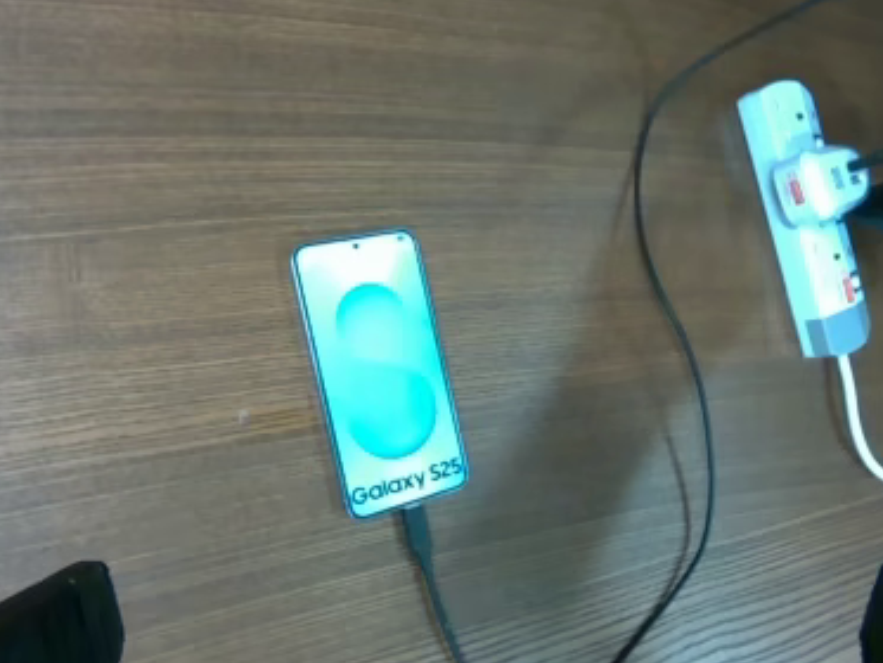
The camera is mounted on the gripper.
the phone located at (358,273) depth value (cm):
41.3
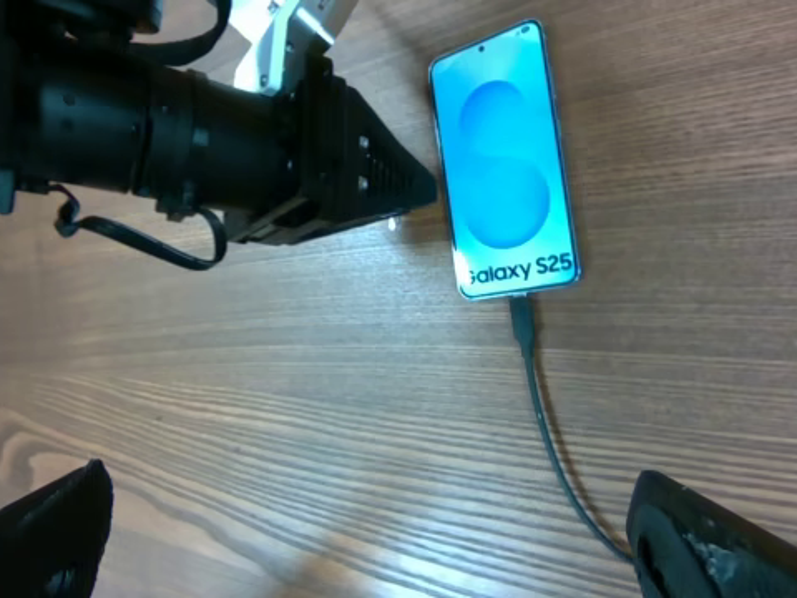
the phone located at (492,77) depth value (cm):
30.7
